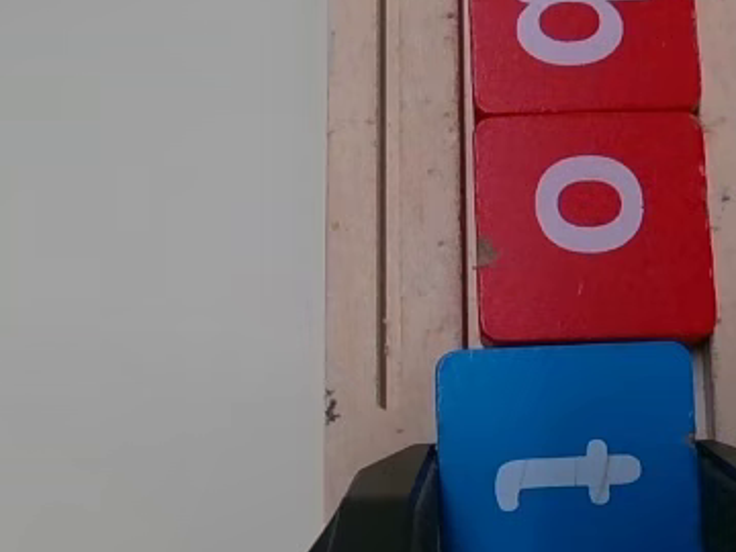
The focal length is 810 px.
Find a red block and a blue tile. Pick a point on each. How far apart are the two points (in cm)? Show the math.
Red block: pixel (589, 201), depth: about 10.3 cm
Blue tile: pixel (567, 456), depth: about 9.2 cm
Offset across the image: about 3.2 cm
Depth offset = 10.3 - 9.2 = 1.1 cm
Total distance = sqrt(offset across the image^2 + depth offset^2) = sqrt(3.2^2 + 1.1^2) = 3.4 cm
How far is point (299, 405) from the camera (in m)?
0.109
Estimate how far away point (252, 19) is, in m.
0.115
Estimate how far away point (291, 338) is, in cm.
11.0
